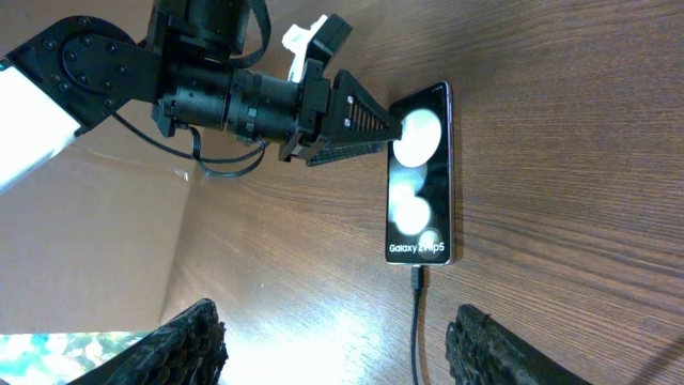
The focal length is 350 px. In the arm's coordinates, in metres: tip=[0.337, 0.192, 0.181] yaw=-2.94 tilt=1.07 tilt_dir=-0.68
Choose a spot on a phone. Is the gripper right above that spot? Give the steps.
Phone: at (419, 230)
Where the gripper would land: (572, 312)
Gap right in the image ≈ -0.107 m
Gap up in the image ≈ 0.067 m
Image right, in the arm's axes = (cos(yaw), sin(yaw)) = (cos(-2.94), sin(-2.94)) = (-0.980, -0.200)
Image up, in the arm's axes = (-sin(yaw), cos(yaw)) = (0.200, -0.980)
Move = gap right × image right + gap up × image up = -0.107 × (-0.980, -0.200) + 0.067 × (0.200, -0.980) = (0.118, -0.044) m
Target = tip + move = (0.337, 0.192) + (0.118, -0.044) = (0.455, 0.148) m
Length of the move = √(0.118² + (-0.044)²) = 0.126 m
Lined up (within 0.02 m)? 0.126 ≥ 0.02, so no
